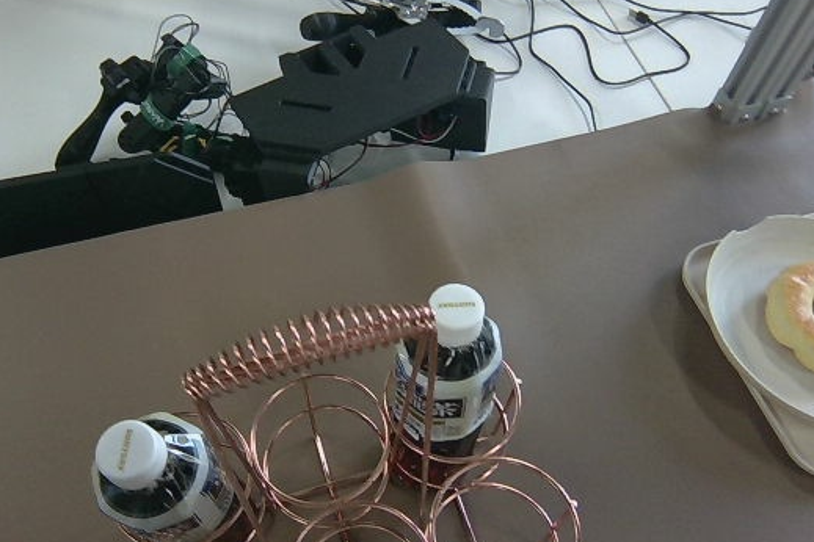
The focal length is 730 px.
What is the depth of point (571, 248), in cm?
65.4
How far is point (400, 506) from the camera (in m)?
0.54
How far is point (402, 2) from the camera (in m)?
0.86
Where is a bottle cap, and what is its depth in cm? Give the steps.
Location: (130, 453)
Edge pixels: (106, 430), (156, 480)
Apparent span = sqrt((156 - 106)^2 + (480 - 430)^2) = 71 px
Real span: about 3.3 cm
Depth = focal length * real span / apparent span = 730 * 3.3 / 71 = 33.9 cm
